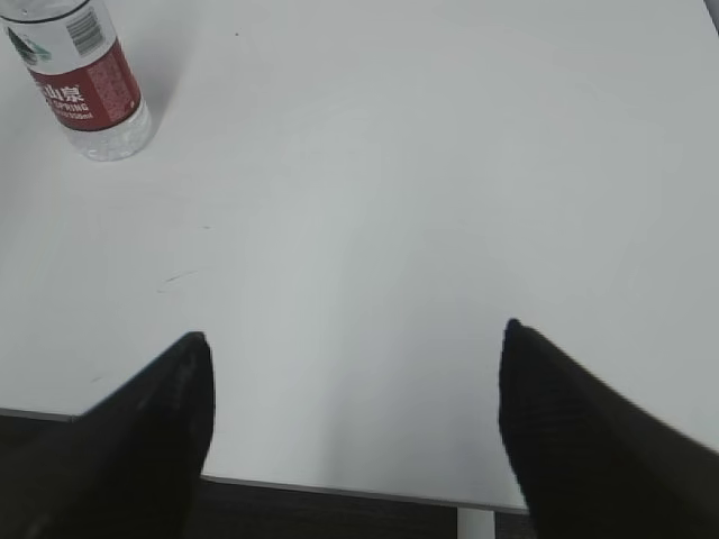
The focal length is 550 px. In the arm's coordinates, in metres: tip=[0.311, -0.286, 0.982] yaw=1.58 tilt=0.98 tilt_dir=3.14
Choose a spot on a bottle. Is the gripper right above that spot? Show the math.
Bottle: pixel (84, 78)
Spot straight below the gripper: (345, 507)
Gap right in the picture: about -0.168 m
Gap up in the picture: about 0.246 m
Picture right, in the arm's axes = (cos(yaw), sin(yaw)) = (cos(1.58), sin(1.58)) = (-0.009, 1.000)
Picture up, in the arm's axes = (-sin(yaw), cos(yaw)) = (-1.000, -0.009)
Move = gap right * picture right + gap up * picture up = -0.168 * (-0.009, 1.000) + 0.246 * (-1.000, -0.009) = (-0.244, -0.170) m
New position = tip + move = (0.311, -0.286) + (-0.244, -0.170) = (0.067, -0.456) m
Length of the move = sqrt((-0.244)^2 + (-0.170)^2) = 0.297 m
Lined up (within 0.02 m)? 0.297 >= 0.02, so no
